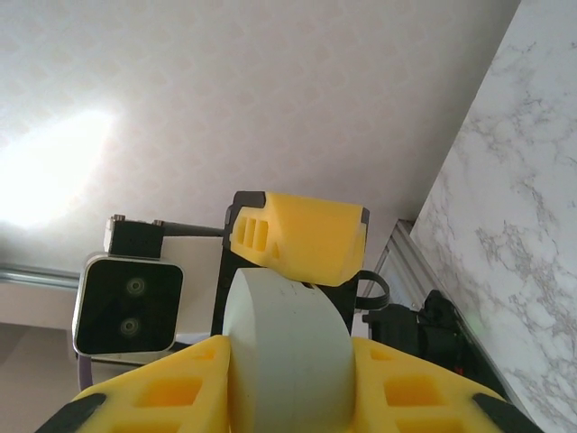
**In this picture, how far from the camera is pixel column 484, row 326?**
Around 48.7 centimetres.

**Tell me the distance from the camera to pixel column 508, row 124.**
It's 51.1 centimetres away.

**Which one is farther, camera-wise: pixel column 133, row 387 or pixel column 462, row 113?**
Pixel column 462, row 113.

**Which sits further from the lens, pixel column 31, row 119 or pixel column 291, row 406?**
Pixel column 31, row 119.

**distance camera pixel column 306, row 383**
It's about 7.5 centimetres away.

**How far is pixel column 306, row 383 from pixel column 31, row 119?**
They're about 72.2 centimetres apart.

